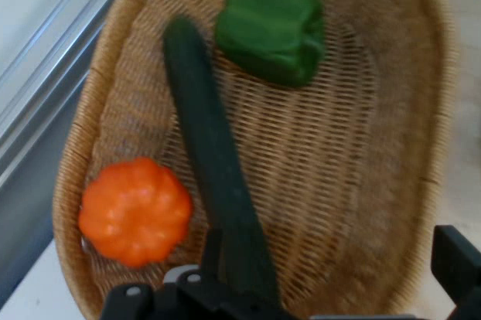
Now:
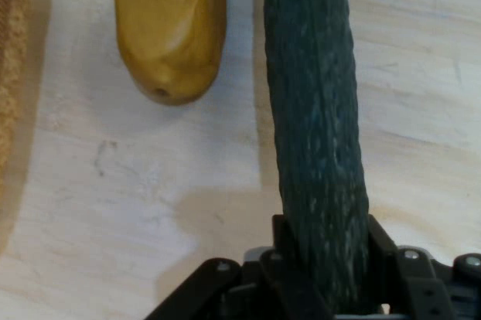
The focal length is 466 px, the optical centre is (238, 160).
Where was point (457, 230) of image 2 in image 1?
out of view
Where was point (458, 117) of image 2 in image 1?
out of view
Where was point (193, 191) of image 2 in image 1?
out of view
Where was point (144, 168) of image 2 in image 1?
out of view
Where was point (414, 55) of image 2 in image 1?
out of view
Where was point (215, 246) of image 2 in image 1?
out of view
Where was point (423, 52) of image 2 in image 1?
out of view
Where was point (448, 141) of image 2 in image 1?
out of view
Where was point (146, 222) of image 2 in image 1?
out of view
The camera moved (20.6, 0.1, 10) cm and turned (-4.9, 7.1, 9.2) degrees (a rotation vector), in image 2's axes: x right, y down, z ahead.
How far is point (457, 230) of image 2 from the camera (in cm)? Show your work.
Same point in image 1: out of view, so can't triangulate
Depth by eye ≈ 25.6 cm
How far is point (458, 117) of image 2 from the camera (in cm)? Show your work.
Same point in image 1: out of view, so can't triangulate
Depth by eye ≈ 26.3 cm
